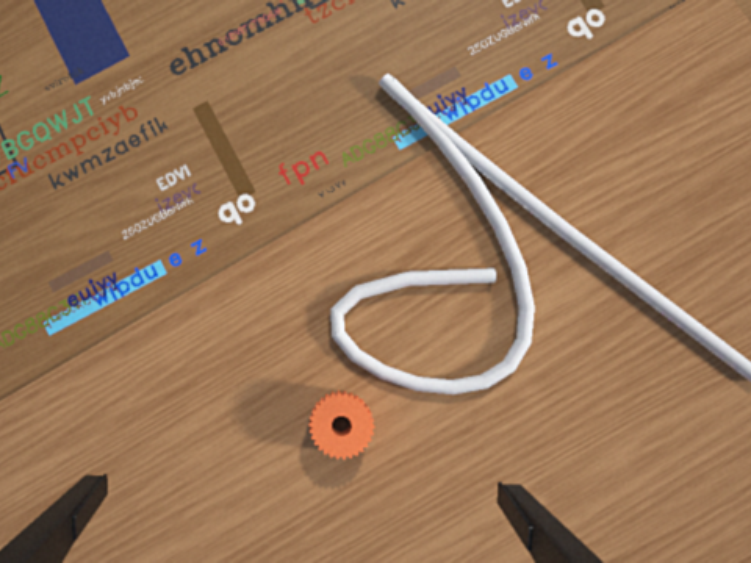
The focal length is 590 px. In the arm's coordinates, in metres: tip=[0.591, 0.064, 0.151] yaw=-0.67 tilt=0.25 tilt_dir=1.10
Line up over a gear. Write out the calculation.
Gear: pixel (341, 438)
Going straight down, the gripper lands at: (313, 435)
Error right in the image ~ 0.011 m
Error up in the image ~ -0.001 m
Image right, in the arm's axes = (cos(yaw), sin(yaw)) = (cos(-0.67), sin(-0.67)) = (0.784, -0.621)
Image up, in the arm's axes = (-sin(yaw), cos(yaw)) = (0.621, 0.784)
Move = error right * image right + error up * image up = 0.011 * (0.784, -0.621) + (-0.001) * (0.621, 0.784) = (0.008, -0.008) m
Target = tip + move = (0.591, 0.064) + (0.008, -0.008) = (0.599, 0.056) m
Distance to move = sqrt(0.008**2 + (-0.008)**2) = 0.011 m
Lined up already (within 0.02 m)? 0.011 < 0.02, so yes
